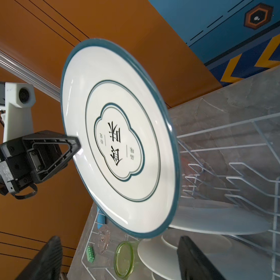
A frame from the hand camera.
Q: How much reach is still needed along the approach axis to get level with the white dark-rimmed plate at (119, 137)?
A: ~0.101 metres
